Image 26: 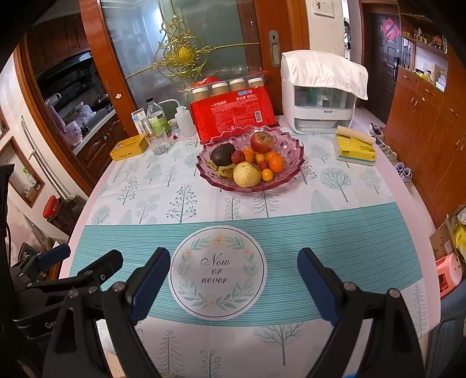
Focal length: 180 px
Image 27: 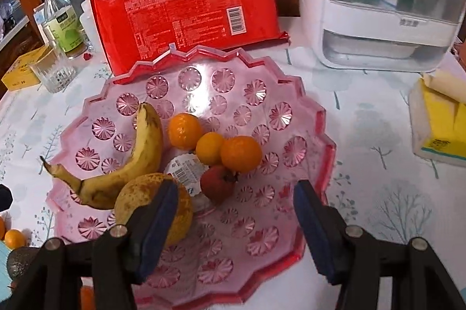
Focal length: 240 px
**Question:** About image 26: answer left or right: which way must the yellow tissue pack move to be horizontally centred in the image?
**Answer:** Left.

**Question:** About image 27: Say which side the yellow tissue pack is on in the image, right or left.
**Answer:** Right.

